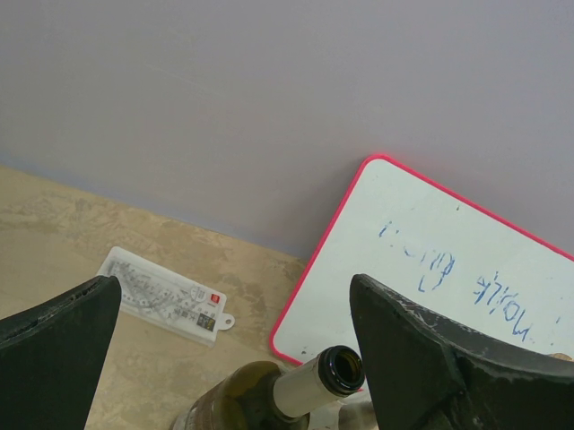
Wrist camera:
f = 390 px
how far is it the dark bottle located at (x=265, y=399) to the whiteboard located at (x=413, y=236)
Answer in centimetres. About 32.0 cm.
will need to grip the white protractor case, how wide is it
Answer in centimetres. About 7.6 cm.
For the dark bottle located at (x=265, y=399) and the whiteboard, whose distance to the camera is larger? The whiteboard.
